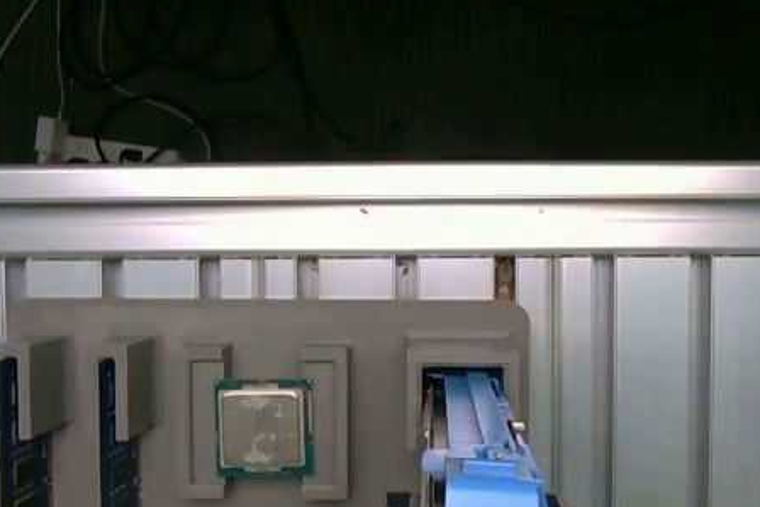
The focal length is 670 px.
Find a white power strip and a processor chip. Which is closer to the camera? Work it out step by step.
White power strip: at (58, 148), depth ≈ 109.1 cm
Processor chip: at (265, 440), depth ≈ 25.2 cm
Compare the depths: 25.2 < 109.1
Closer: processor chip
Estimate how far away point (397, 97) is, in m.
1.102
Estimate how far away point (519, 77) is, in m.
1.102
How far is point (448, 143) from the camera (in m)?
1.105
